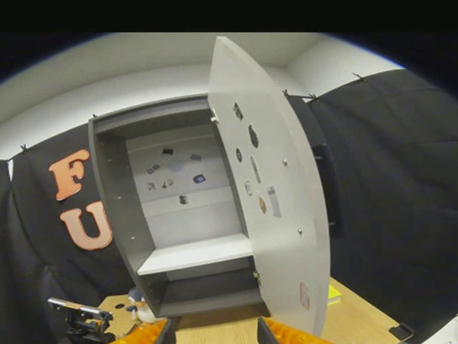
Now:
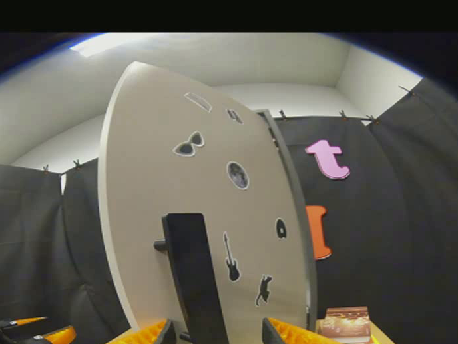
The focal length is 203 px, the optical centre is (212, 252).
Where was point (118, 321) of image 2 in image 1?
[85, 297]
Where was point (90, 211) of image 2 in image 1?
[43, 192]
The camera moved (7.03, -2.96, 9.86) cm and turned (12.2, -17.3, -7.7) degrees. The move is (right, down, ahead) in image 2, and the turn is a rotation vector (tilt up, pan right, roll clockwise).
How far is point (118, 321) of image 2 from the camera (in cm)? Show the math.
In image 1: (85, 297)
Lens distortion: too large to triangulate
Estimated depth ≈ 115.1 cm
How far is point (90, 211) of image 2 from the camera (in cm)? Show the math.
In image 1: (43, 192)
Lens distortion: too large to triangulate
Estimated depth ≈ 101.7 cm
